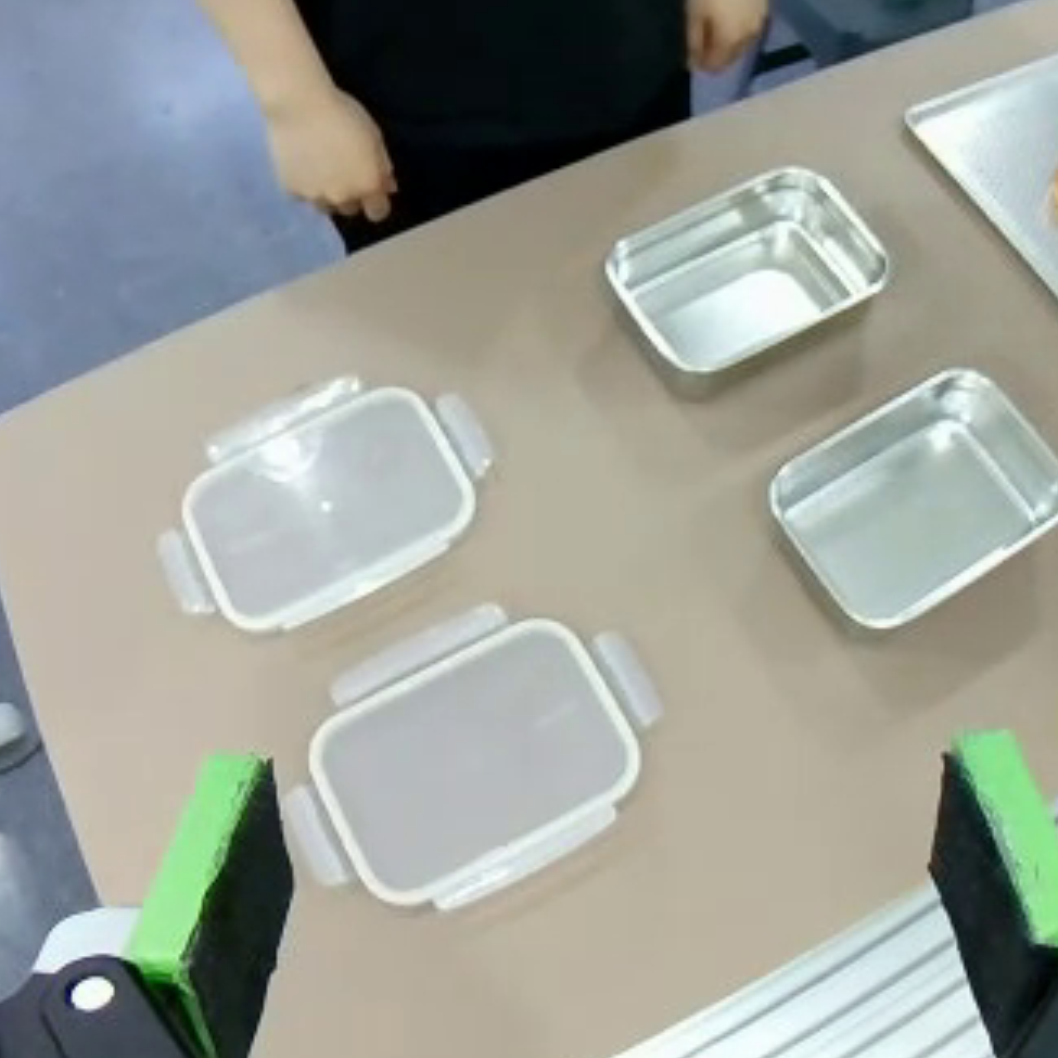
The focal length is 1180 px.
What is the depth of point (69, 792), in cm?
69.1
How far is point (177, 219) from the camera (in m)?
2.061
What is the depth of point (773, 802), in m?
0.696
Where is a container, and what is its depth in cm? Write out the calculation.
Pixel: (919, 496)
Edge pixels: (868, 418), (975, 578)
Size in pixels = √((975 - 868)² + (578 - 418)²) = 192 px
Real size ≈ 13.0 cm
Distance from the camera = focal length · real size / size in pixels = 1180 · 13.0 / 192 = 79.9 cm
